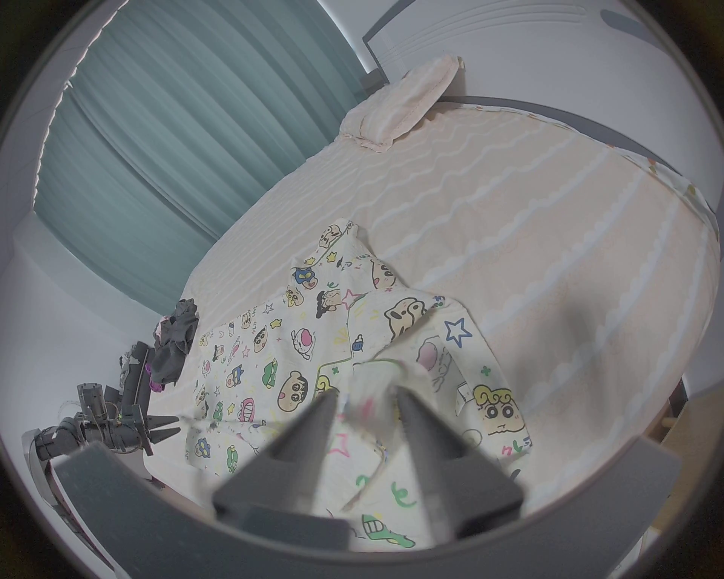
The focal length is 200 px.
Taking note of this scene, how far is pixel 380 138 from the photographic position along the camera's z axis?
50.5 centimetres

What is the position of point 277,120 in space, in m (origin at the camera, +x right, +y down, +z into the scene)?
(-0.575, -1.146, 1.003)

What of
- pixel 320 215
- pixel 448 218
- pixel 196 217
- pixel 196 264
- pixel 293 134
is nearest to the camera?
pixel 448 218

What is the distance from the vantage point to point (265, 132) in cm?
103.4

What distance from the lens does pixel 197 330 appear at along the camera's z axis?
54.3cm

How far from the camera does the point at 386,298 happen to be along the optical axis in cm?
20.1

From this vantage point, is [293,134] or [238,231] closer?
[238,231]

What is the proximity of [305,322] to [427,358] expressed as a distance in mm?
189

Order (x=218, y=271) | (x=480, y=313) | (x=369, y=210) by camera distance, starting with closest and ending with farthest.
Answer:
(x=480, y=313)
(x=369, y=210)
(x=218, y=271)

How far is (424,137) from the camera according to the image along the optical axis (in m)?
0.428

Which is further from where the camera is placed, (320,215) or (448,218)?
(320,215)

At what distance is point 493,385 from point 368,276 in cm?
17.4

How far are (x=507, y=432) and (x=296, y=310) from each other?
0.313 meters

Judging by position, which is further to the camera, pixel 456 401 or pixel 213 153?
pixel 213 153

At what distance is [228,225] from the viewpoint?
4.693 ft

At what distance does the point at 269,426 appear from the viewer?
0.672ft

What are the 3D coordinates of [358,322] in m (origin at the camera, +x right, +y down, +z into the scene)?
(-0.003, 0.035, 0.201)

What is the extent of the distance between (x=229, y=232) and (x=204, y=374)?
106.5cm

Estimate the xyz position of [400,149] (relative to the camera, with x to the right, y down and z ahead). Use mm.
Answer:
(103, -371, 446)

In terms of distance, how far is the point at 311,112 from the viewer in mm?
1034

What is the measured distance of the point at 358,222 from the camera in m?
0.348

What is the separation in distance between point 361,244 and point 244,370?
30.0 cm

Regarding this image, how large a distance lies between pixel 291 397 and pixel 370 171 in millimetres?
506
